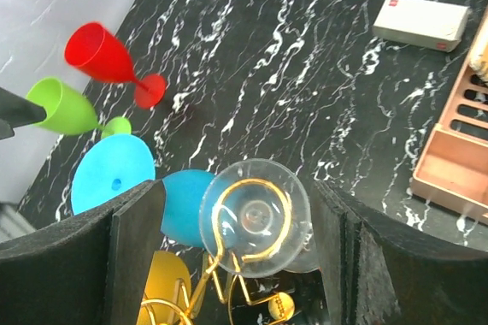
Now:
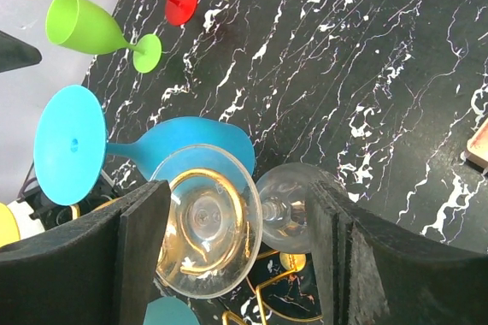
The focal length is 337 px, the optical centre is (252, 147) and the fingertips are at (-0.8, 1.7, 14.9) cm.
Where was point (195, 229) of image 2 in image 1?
[246, 227]
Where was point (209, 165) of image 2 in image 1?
[257, 174]
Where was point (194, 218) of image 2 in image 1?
[245, 218]
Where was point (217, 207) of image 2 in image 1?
[265, 207]
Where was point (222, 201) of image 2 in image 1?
[269, 201]
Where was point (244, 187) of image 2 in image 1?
[288, 185]
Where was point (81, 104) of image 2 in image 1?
[124, 149]
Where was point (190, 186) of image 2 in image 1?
[240, 193]
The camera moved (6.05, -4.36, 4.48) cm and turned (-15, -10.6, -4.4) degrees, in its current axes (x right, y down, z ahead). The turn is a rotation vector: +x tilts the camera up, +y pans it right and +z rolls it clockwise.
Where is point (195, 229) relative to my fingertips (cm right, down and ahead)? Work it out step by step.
Same point in image 1: (246, 227)
Lens distortion: small
Without the rotation = (246, 227) rotated by (15, 10.6, 4.4) degrees = (306, 139)
Parallax in x = 306 − 195 = 111 px
Pixels from centre = 306 − 252 = 54 px
Depth = (focal length × move right − pixels from centre × move ahead) / parallax = (337 × 6.05 − 54 × 4.48) / 111 = (2038.85 − 241.92) / 111 = 1796.93 / 111 = 16.2 cm
Right of the camera = (x − centre x) × depth / focal length = (195 − 252) × 16.2 / 337 = -2.7 cm
Down from the camera = (y − centre y) × depth / focal length = (229 − 147) × 16.2 / 337 = 3.9 cm
From the fingertips = (right, down, depth) − fingertips = (-2.7, 3.9, 16.2) − (-0.8, 1.7, 14.9) = (-1.9, 2.2, 1.3) cm
If I closed now, would that point be between the fingertips? no
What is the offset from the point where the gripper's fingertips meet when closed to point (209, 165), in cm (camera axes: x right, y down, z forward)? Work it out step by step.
Same point in image 1: (257, 174)
Lens distortion: small
Without the rotation = (257, 174) rotated by (15, 10.6, 4.4) degrees = (322, 87)
Parallax in x = 322 − 209 = 113 px
Pixels from centre = 322 − 252 = 70 px
Depth = (focal length × move right − pixels from centre × move ahead) / parallax = (337 × 6.05 − 70 × 4.48) / 113 = (2038.85 − 313.6) / 113 = 1725.25 / 113 = 15.3 cm
Right of the camera = (x − centre x) × depth / focal length = (209 − 252) × 15.3 / 337 = -2.0 cm
Down from the camera = (y − centre y) × depth / focal length = (165 − 147) × 15.3 / 337 = 0.8 cm
From the fingertips = (right, down, depth) − fingertips = (-2.0, 0.8, 15.3) − (-0.8, 1.7, 14.9) = (-1.2, -0.9, 0.4) cm
If I closed now, would that point be between the fingertips? maybe
